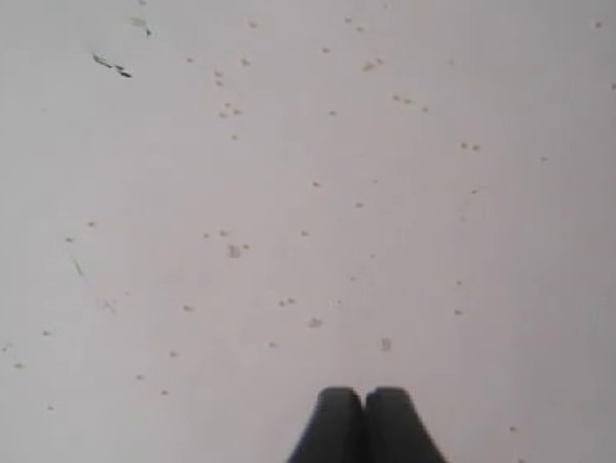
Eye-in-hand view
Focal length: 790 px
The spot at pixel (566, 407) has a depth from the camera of 26.7cm.
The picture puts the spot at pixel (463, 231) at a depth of 26.9cm.
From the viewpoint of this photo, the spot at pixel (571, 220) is 26.8cm away.
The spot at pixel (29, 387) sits 27.1cm from the camera.
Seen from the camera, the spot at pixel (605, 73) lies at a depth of 26.9cm.
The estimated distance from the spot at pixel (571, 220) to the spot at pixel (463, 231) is 3.7cm.
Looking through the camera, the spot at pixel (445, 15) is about 27.0cm away.
